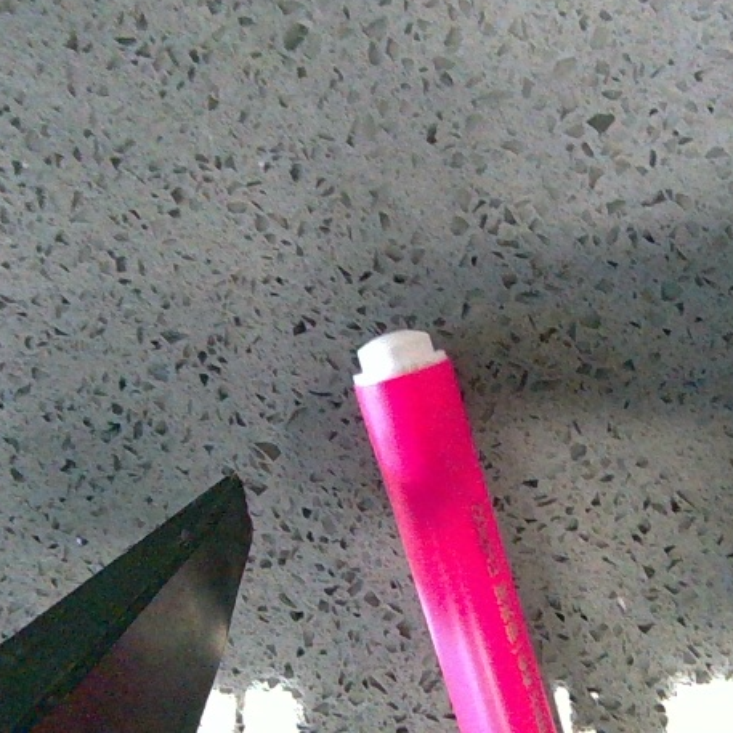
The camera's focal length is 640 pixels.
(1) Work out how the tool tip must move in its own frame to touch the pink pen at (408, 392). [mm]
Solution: Left: 13 millimetres, up: 20 millimetres, forward: 1 millimetre
